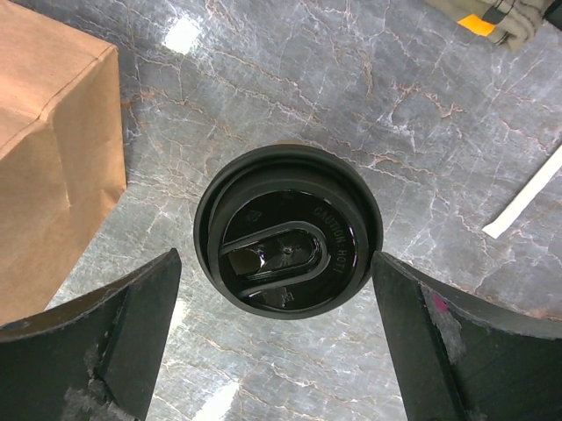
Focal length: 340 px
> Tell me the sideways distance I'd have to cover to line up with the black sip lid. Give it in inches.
0.2 in to the right
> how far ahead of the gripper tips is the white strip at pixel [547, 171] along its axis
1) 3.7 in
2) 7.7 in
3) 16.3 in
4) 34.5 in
1
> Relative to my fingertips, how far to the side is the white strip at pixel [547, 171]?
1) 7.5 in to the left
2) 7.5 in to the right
2
